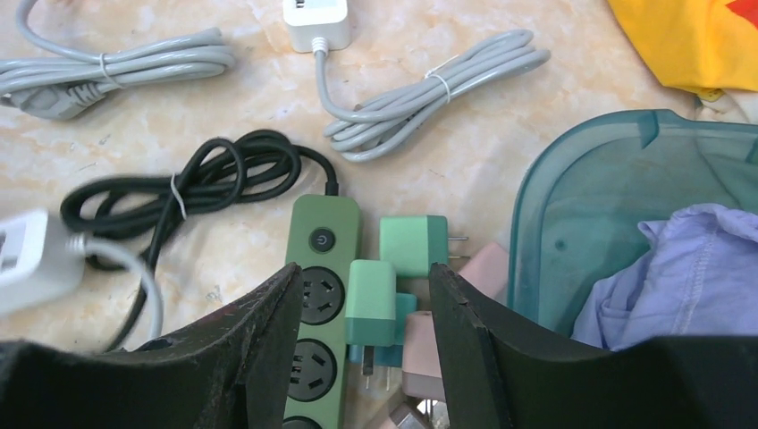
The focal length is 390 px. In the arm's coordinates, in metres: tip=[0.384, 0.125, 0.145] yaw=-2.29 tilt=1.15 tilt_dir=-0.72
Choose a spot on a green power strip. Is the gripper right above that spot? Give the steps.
Green power strip: at (324, 227)
Spot straight below the gripper: (370, 287)
Gap right in the image ≈ -0.030 m
Gap up in the image ≈ 0.042 m
Image right, in the arm's axes = (cos(yaw), sin(yaw)) = (cos(-2.29), sin(-2.29)) = (-0.659, -0.752)
Image up, in the arm's axes = (-sin(yaw), cos(yaw)) = (0.752, -0.659)
Move = gap right × image right + gap up × image up = -0.030 × (-0.659, -0.752) + 0.042 × (0.752, -0.659) = (0.051, -0.005) m
New position = tip + move = (0.384, 0.125) + (0.051, -0.005) = (0.435, 0.120) m
Distance to move = √(0.051² + (-0.005)²) = 0.051 m
Lined up (within 0.02 m)? 0.051 ≥ 0.02, so no
